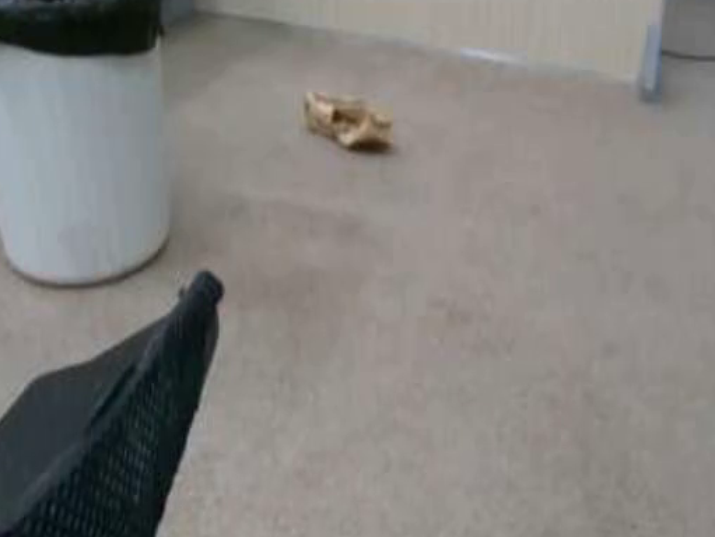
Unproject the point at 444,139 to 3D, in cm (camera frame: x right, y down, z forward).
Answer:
(16.9, -18.4, 131.6)

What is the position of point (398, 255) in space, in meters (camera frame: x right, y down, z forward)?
(0.059, -0.013, 0.960)

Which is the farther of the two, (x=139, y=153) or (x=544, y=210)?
(x=544, y=210)

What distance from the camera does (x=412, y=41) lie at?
181.6 cm

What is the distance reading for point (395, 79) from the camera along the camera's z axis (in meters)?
1.587

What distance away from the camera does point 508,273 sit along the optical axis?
929 mm

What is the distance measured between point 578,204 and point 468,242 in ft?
0.783

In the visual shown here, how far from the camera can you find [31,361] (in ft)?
2.552

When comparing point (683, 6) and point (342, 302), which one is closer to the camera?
point (342, 302)

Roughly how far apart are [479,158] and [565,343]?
50.0 cm

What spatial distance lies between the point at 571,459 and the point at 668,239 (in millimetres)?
488

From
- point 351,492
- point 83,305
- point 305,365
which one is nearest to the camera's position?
point 351,492

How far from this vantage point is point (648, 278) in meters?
0.917

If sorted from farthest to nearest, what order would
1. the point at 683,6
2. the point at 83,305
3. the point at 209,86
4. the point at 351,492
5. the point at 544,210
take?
the point at 683,6 → the point at 209,86 → the point at 544,210 → the point at 83,305 → the point at 351,492

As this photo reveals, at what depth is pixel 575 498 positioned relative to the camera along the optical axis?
60.4 cm

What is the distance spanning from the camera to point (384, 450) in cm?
65.9

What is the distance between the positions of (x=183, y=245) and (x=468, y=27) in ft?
3.413

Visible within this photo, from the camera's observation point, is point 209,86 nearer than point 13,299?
No

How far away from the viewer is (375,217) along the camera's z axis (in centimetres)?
105.2

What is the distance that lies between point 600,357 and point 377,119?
0.576 metres

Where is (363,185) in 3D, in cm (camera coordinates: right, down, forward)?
(1.3, -10.1, 114.3)

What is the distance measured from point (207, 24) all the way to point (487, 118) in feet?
2.683

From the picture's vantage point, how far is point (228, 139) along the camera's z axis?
127.7 centimetres
